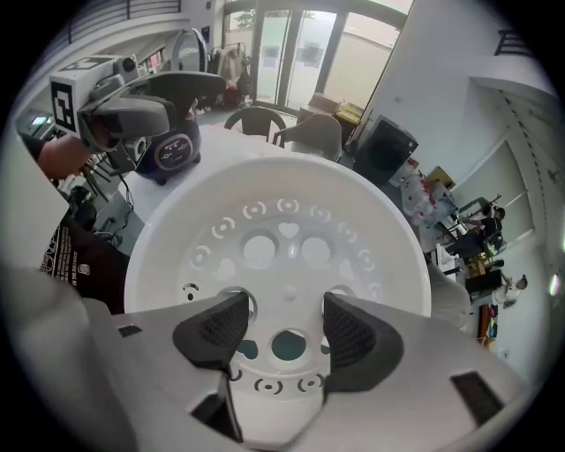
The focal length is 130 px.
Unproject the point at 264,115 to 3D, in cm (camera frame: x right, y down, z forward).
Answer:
(-19.7, -107.8, 103.9)

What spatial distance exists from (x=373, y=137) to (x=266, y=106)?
2.98 m

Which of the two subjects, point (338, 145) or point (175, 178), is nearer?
point (175, 178)

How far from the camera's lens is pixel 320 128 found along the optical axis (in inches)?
35.86

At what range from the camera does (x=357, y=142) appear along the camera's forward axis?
7.000 feet

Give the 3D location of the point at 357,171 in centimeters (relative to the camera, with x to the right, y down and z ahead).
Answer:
(123.0, -97.4, 201.3)

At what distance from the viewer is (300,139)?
1.02 m

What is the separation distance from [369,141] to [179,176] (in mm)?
2238

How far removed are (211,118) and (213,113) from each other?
407 mm

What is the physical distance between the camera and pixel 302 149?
1.06 m

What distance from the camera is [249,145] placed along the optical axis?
55.3cm

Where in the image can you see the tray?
[283, 230]

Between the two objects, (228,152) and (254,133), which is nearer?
(228,152)

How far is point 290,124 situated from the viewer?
2.51 meters

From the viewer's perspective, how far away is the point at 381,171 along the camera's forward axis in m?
1.76

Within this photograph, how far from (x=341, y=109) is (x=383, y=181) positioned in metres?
1.73

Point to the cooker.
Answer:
(172, 149)

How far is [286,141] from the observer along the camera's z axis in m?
1.01
